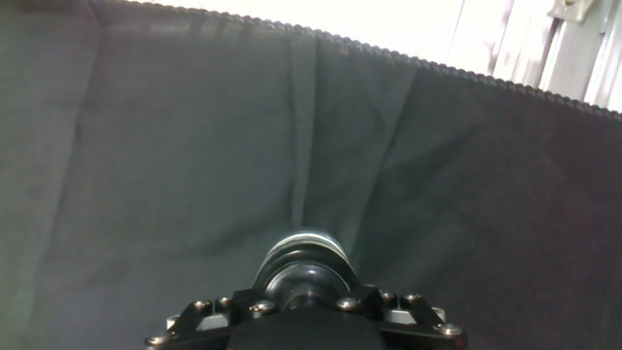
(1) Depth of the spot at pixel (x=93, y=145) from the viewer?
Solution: Roughly 35 centimetres from the viewpoint.
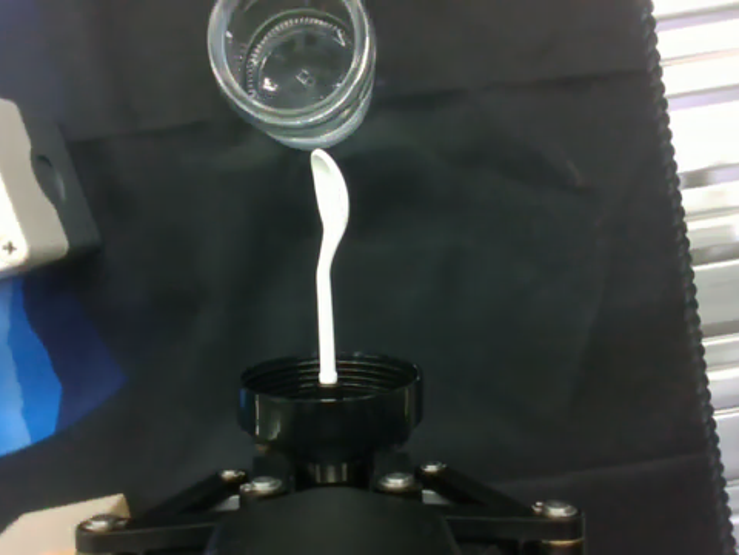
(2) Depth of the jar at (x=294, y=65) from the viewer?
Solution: Roughly 34 centimetres from the viewpoint.
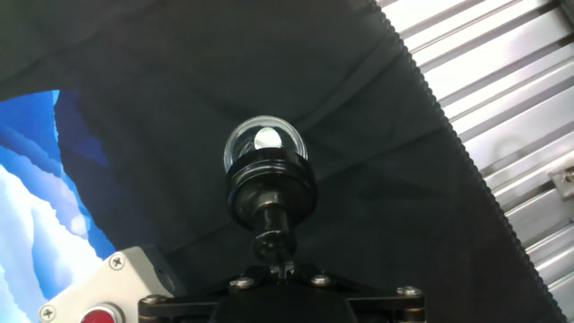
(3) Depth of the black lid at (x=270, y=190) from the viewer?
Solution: Roughly 23 centimetres from the viewpoint.
